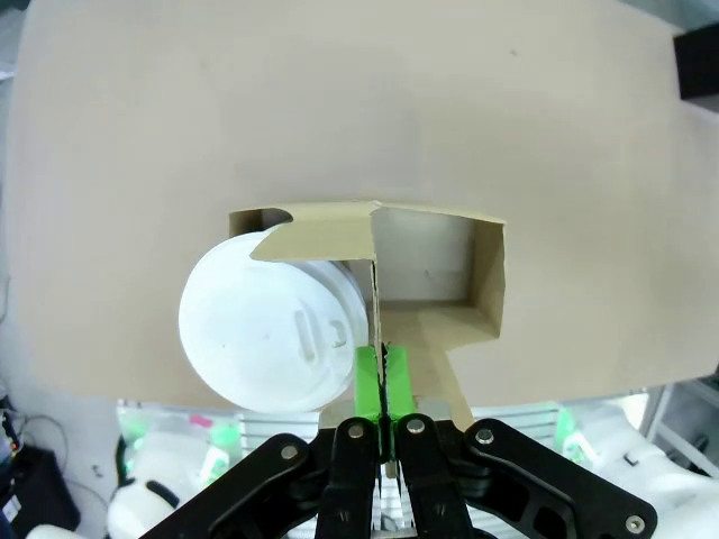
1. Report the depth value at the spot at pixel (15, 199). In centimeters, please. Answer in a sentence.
The distance between the lens and the spot at pixel (15, 199) is 41.9 cm.
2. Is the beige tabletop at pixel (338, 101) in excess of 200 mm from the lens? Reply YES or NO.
YES.
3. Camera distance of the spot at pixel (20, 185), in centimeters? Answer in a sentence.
The camera is separated from the spot at pixel (20, 185) by 41.7 cm.
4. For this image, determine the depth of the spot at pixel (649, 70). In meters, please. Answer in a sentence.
The camera is separated from the spot at pixel (649, 70) by 0.433 m.
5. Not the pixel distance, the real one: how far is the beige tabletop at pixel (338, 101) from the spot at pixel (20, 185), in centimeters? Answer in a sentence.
The estimated distance from the spot at pixel (20, 185) to the beige tabletop at pixel (338, 101) is 45.4 cm.
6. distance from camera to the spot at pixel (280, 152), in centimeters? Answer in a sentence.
The camera is separated from the spot at pixel (280, 152) by 43.7 cm.
